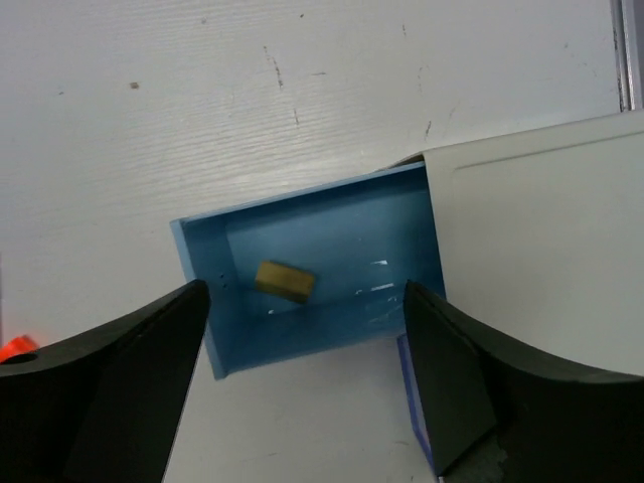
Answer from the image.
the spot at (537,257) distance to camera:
17.1cm.
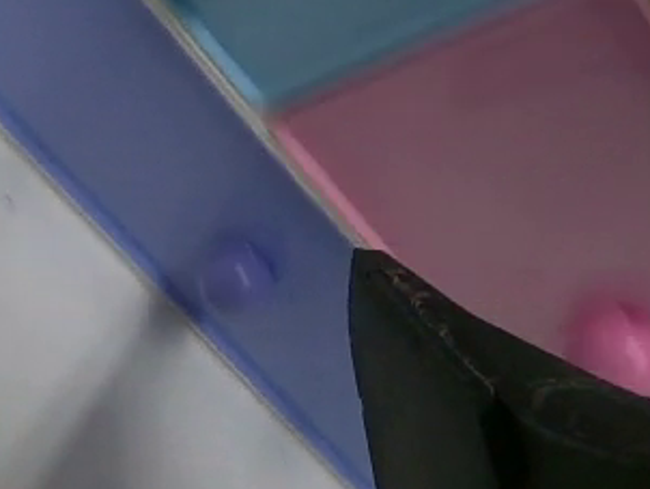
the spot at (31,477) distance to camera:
20.6cm.
